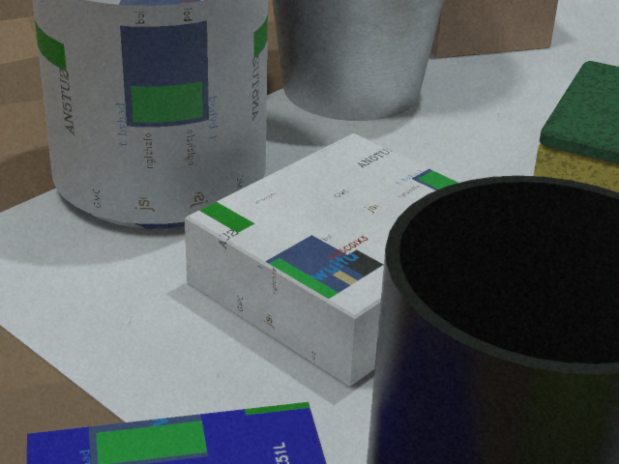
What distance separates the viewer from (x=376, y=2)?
0.445 metres

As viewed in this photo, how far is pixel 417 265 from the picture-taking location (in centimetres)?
26.3

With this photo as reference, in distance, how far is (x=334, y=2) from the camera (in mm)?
446

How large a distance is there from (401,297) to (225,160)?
182 mm

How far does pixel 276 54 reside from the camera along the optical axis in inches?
21.23

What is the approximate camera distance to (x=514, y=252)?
10.90 inches

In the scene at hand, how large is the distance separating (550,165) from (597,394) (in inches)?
8.08

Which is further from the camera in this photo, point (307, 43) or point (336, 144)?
point (307, 43)

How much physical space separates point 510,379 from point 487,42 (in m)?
0.355

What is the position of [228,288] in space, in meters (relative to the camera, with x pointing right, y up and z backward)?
(-0.027, -0.019, -0.363)

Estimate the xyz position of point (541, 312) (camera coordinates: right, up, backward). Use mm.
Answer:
(60, -21, -286)

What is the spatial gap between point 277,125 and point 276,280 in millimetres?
148

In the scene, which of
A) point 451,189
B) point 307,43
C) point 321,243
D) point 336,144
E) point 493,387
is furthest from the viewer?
point 307,43

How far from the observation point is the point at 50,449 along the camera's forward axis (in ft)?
0.897

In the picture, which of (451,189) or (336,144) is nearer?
(451,189)

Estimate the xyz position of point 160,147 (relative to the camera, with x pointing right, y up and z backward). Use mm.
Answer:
(-52, 29, -382)

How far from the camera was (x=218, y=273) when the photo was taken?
14.34 inches

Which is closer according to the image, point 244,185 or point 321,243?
point 321,243

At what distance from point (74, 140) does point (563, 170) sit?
0.579ft

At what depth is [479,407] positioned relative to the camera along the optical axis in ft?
0.719

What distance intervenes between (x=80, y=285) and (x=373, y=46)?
16.4 centimetres

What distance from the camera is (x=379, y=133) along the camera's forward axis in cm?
47.4

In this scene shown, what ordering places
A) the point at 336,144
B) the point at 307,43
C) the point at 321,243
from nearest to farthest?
1. the point at 321,243
2. the point at 336,144
3. the point at 307,43
